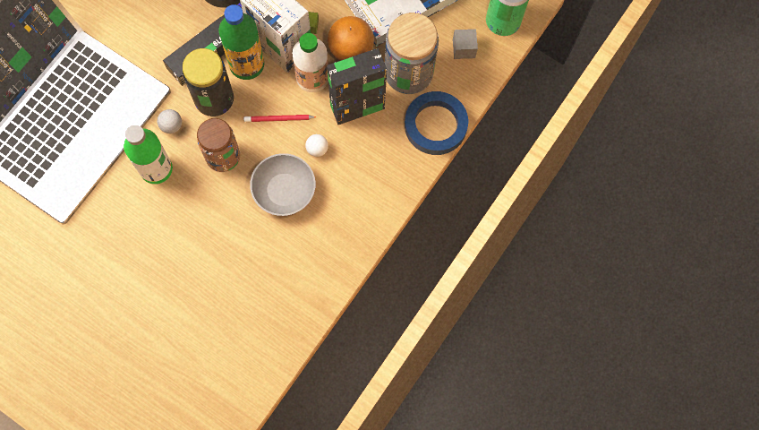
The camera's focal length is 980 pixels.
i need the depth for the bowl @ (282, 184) Around 5.6 feet.
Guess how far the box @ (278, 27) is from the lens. Around 5.4 feet.
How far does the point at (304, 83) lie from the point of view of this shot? Around 5.7 feet.
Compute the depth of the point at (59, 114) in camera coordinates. Around 5.7 feet.
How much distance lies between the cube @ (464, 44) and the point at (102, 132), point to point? Around 2.2 feet.
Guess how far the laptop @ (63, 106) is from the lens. Around 5.7 feet.
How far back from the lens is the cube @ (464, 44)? Around 5.8 feet.
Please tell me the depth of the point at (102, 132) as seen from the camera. Around 5.7 feet.
